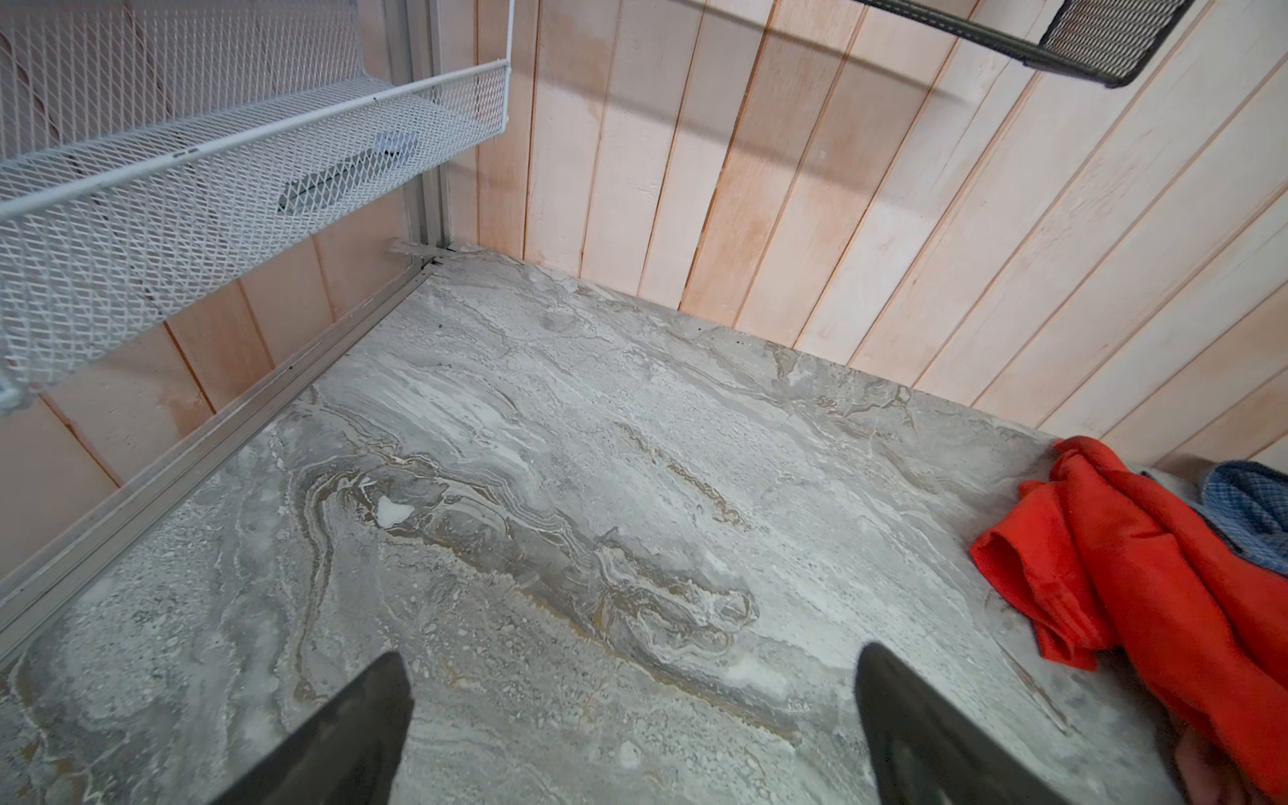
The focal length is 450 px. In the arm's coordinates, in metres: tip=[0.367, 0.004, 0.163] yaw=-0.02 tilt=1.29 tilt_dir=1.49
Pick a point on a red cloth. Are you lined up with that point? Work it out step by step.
Red cloth: pixel (1148, 592)
Going straight down, the gripper lands: below the picture
Gap right in the picture ≈ 0.343 m
Gap up in the picture ≈ 0.094 m
Picture right, in the arm's axes = (cos(yaw), sin(yaw)) = (cos(-0.02), sin(-0.02)) = (1.000, -0.020)
Picture up, in the arm's axes = (-sin(yaw), cos(yaw)) = (0.020, 1.000)
Move = gap right * picture right + gap up * picture up = 0.343 * (1.000, -0.020) + 0.094 * (0.020, 1.000) = (0.345, 0.087) m
Goal = tip + move = (0.367, 0.004) + (0.345, 0.087) = (0.712, 0.091) m
Length of the move = sqrt(0.345^2 + 0.087^2) = 0.356 m
Lined up (within 0.02 m)? 0.356 >= 0.02, so no
